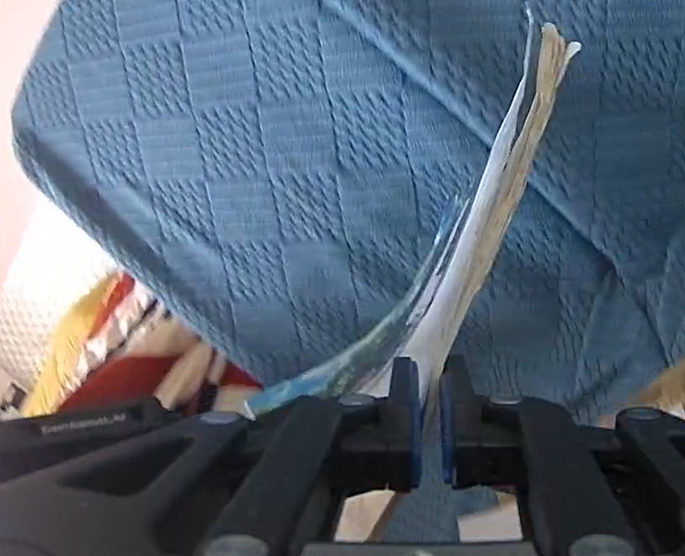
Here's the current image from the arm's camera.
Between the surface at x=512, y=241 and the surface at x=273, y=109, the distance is 9.0 inches.
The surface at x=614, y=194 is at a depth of 17.4 inches.
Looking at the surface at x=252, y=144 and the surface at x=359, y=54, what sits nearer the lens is the surface at x=359, y=54.
